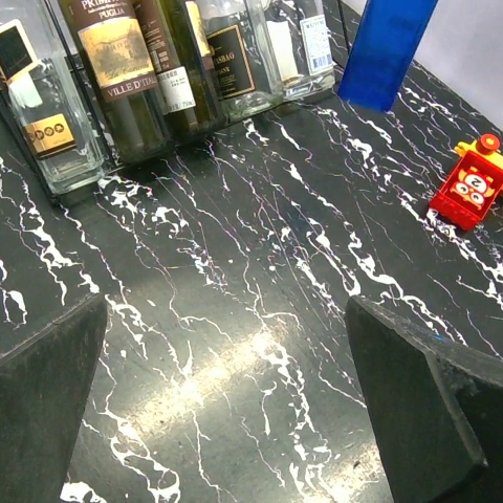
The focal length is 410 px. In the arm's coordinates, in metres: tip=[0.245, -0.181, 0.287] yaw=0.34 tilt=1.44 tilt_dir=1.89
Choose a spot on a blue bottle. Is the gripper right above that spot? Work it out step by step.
Blue bottle: pixel (393, 25)
Spot straight below the gripper: (179, 429)
Gap right in the image: about 0.156 m
Gap up in the image: about 0.306 m
Image right, in the arm's axes = (cos(yaw), sin(yaw)) = (cos(0.34), sin(0.34)) = (0.943, 0.333)
Image up, in the arm's axes = (-sin(yaw), cos(yaw)) = (-0.333, 0.943)
Move = gap right * image right + gap up * image up = 0.156 * (0.943, 0.333) + 0.306 * (-0.333, 0.943) = (0.045, 0.341) m
Goal = tip + move = (0.245, -0.181) + (0.045, 0.341) = (0.290, 0.160) m
Distance to move = sqrt(0.045^2 + 0.341^2) = 0.344 m
Lined up (within 0.02 m)? 0.344 >= 0.02, so no
